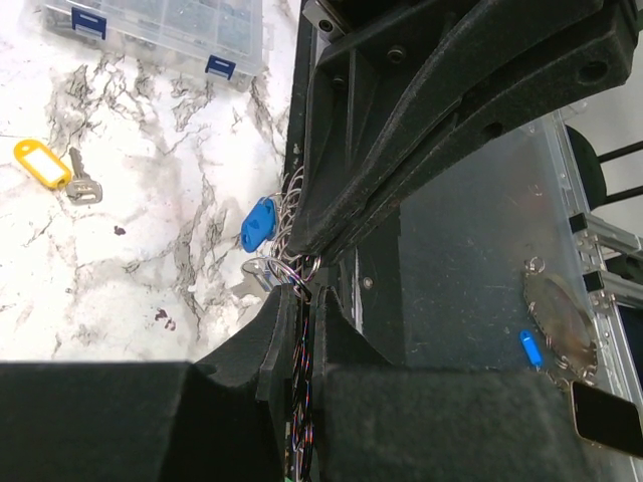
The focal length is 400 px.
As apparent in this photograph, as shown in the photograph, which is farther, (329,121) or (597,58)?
(329,121)

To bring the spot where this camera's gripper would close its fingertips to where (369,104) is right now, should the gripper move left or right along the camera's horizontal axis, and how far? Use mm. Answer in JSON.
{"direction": "right", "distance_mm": 24}

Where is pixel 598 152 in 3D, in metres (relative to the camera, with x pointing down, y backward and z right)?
(-0.452, -1.877, 1.318)

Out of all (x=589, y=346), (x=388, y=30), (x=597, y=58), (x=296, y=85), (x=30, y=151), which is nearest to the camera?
(x=597, y=58)

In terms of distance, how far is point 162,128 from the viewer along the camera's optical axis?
0.381 meters

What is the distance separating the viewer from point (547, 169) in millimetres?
725

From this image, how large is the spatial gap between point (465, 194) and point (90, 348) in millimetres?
501

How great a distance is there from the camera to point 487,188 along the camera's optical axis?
0.611 m

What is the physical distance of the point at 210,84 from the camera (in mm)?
428

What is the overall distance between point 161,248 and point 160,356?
9.1cm

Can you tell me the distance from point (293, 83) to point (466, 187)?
291 mm

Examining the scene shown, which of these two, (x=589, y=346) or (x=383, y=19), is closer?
(x=383, y=19)

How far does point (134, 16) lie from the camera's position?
1.207 ft

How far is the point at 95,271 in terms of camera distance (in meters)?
0.307

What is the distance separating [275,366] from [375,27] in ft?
0.401

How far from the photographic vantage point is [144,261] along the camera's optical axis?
1.073 feet

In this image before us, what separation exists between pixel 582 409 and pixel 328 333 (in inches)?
22.14

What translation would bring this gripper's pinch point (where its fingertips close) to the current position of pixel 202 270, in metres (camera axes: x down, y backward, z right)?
(0.003, -0.199, -0.102)

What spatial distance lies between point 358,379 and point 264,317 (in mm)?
77

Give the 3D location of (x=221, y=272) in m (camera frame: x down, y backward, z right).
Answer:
(0.024, -0.356, -0.093)

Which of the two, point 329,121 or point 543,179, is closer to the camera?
point 329,121

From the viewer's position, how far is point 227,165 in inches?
15.78

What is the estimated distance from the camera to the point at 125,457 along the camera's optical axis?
0.095 ft

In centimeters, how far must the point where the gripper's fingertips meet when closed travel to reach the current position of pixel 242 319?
21.6

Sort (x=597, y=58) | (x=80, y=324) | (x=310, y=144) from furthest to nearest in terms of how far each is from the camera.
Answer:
(x=80, y=324) > (x=310, y=144) > (x=597, y=58)

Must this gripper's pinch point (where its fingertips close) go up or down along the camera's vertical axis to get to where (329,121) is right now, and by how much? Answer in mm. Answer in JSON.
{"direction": "up", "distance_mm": 71}

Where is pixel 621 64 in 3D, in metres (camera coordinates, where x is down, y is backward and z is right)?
(-0.053, -0.113, 0.086)
